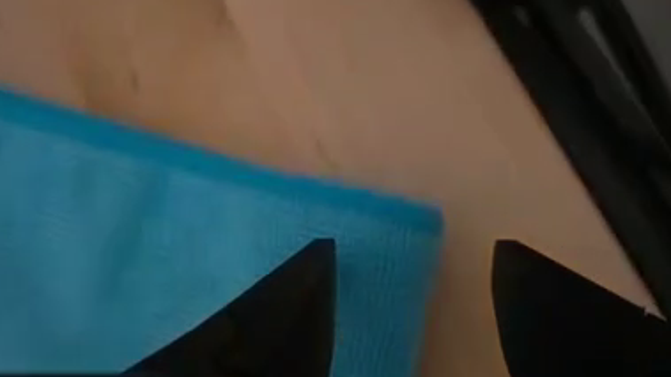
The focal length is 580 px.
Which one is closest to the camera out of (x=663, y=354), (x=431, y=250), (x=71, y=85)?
(x=663, y=354)

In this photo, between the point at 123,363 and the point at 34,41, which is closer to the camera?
the point at 123,363

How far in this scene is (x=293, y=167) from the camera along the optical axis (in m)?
0.141

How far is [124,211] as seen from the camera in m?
0.142

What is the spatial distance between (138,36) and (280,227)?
6.9cm

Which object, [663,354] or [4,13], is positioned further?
[4,13]

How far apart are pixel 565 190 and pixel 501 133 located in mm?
19

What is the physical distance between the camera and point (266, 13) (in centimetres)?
15.1

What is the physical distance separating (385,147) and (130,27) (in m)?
0.079

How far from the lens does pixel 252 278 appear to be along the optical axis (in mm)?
132

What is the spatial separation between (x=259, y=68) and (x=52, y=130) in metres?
0.055

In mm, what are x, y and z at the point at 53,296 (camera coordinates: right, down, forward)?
(-67, 26, 142)

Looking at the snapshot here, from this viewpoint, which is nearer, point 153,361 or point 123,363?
point 153,361

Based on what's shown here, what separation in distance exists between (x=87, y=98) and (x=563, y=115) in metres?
0.122

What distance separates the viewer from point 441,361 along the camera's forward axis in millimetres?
125

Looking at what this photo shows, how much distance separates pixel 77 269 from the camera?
14.2 cm

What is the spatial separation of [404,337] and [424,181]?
0.117 ft

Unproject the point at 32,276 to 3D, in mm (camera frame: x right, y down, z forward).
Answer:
(-73, 21, 144)

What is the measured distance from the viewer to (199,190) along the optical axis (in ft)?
0.456

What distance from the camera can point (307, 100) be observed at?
14.3 cm

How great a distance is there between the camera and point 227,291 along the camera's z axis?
0.133 m

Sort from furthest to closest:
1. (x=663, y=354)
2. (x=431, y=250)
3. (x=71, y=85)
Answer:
1. (x=71, y=85)
2. (x=431, y=250)
3. (x=663, y=354)

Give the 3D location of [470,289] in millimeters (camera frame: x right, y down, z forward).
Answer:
(30, 22, 126)
